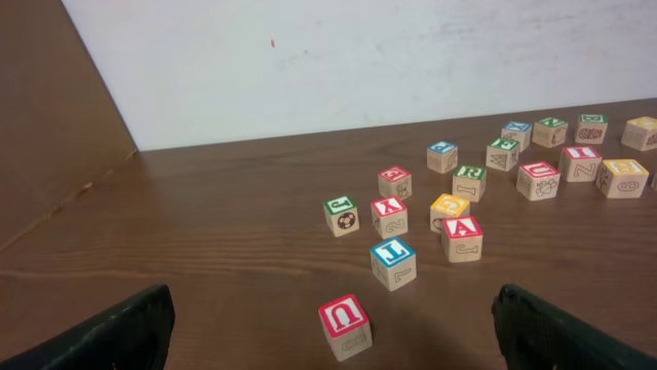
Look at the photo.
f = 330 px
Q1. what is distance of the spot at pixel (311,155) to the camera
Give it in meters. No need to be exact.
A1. 0.55 meters

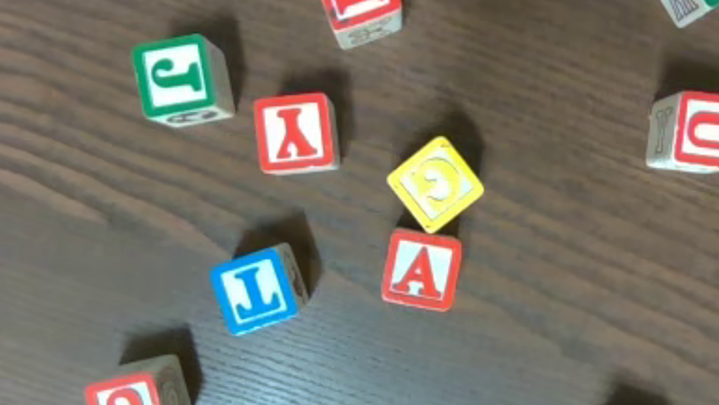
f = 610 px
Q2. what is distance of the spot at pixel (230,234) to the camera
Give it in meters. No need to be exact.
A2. 0.29 meters

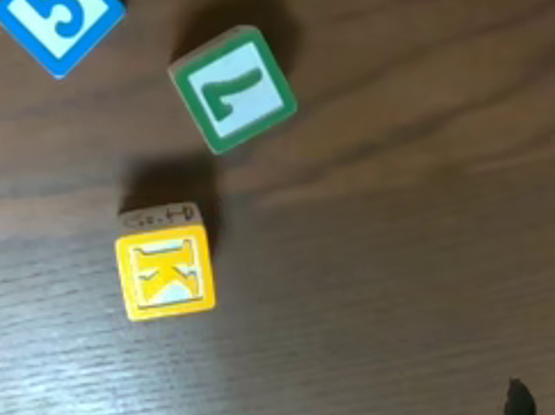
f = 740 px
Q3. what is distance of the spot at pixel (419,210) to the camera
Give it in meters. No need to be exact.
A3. 0.29 meters

